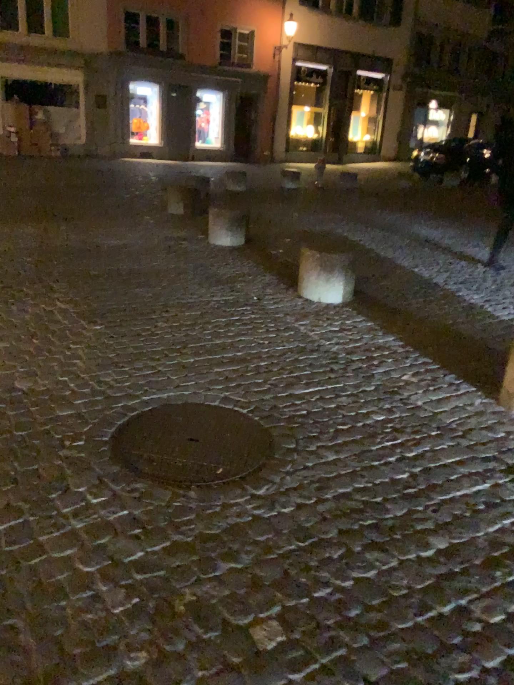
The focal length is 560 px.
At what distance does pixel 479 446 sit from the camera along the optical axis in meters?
2.71

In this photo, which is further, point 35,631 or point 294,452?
point 294,452

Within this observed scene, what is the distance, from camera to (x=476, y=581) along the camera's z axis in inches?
73.7

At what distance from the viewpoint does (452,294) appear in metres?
4.97

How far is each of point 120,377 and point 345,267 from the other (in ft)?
8.07

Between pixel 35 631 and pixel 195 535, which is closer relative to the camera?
pixel 35 631

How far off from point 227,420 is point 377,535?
0.96 m

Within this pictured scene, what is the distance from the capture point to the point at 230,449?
2504 mm

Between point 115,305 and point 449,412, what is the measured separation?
2.54 meters

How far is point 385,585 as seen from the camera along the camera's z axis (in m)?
1.81

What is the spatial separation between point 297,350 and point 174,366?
85 centimetres

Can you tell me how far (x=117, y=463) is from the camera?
7.72 ft

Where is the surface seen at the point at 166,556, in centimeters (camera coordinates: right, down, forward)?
(-30, 74, 186)

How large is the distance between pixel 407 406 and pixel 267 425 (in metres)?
0.83

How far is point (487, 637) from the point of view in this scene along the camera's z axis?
5.43 ft

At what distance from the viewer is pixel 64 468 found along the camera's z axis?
230 centimetres

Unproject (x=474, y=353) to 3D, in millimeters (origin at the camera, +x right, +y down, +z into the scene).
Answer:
(1475, 123, 3801)

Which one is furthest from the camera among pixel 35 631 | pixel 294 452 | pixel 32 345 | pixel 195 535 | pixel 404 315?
pixel 404 315

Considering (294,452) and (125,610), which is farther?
(294,452)

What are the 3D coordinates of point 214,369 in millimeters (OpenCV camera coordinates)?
(-247, 202, 3311)

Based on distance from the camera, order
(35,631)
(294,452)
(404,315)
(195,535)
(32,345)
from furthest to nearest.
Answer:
(404,315), (32,345), (294,452), (195,535), (35,631)

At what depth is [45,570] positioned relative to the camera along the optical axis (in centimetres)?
178

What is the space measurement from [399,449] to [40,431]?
165cm
